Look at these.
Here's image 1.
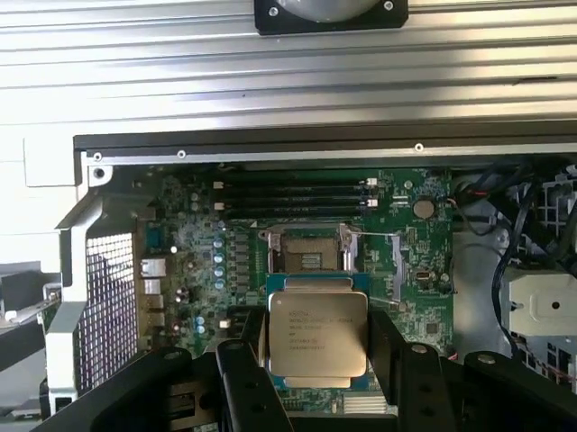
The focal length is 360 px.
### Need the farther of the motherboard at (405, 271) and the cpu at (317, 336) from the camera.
Probably the motherboard.

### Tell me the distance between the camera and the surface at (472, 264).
Maybe 36.8 centimeters.

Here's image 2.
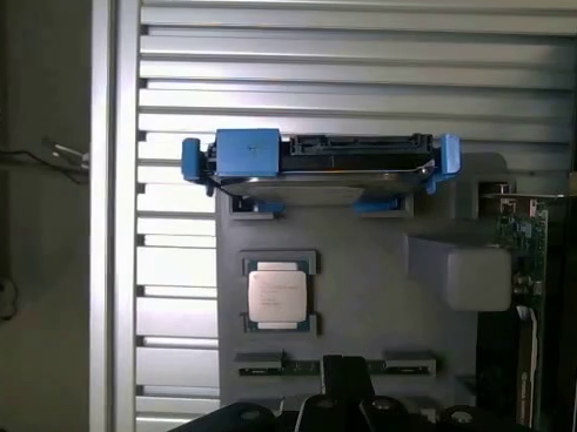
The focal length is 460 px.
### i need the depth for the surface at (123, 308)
36.3 centimeters, roughly.

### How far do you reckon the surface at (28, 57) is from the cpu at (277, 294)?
approx 115.2 centimeters

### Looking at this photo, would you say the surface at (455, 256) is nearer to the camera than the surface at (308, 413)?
No.

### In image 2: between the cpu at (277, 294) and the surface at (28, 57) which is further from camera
The surface at (28, 57), by depth.

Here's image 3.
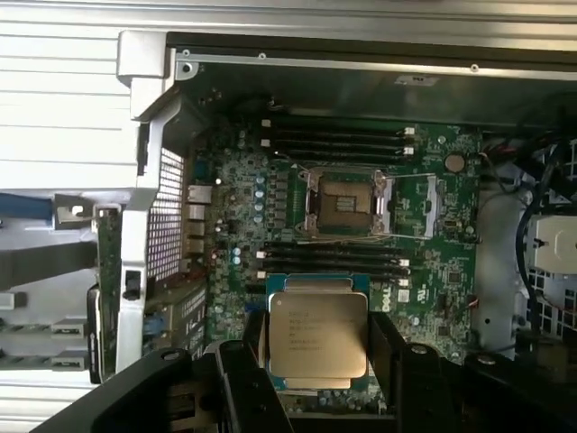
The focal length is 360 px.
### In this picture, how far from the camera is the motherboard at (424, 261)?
Maybe 38.0 centimeters.

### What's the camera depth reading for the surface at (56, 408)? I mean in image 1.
About 21.4 centimeters.

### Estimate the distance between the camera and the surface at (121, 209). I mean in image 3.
That's 37.2 centimeters.

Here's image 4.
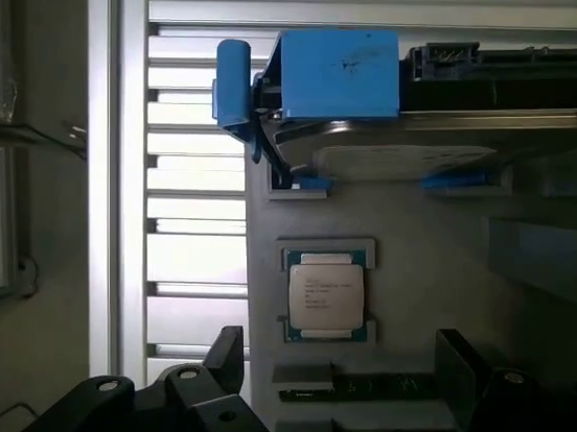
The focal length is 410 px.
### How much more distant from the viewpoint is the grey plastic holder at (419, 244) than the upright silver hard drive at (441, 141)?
Something like 12.8 centimeters.

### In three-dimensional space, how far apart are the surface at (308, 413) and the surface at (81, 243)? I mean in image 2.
Straight line: 121.4 centimeters.

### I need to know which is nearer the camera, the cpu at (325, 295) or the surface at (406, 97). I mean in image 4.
The surface at (406, 97) is in front.

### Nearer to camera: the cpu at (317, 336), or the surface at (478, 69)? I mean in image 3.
Pretty sure it's the cpu at (317, 336).

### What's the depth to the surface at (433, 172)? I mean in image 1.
Maybe 35.5 centimeters.

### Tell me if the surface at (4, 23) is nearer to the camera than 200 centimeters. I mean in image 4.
Yes.

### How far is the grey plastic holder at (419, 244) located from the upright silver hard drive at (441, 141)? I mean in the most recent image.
They're about 13.8 centimeters apart.

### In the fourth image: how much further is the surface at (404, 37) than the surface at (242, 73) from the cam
16.0 centimeters farther.

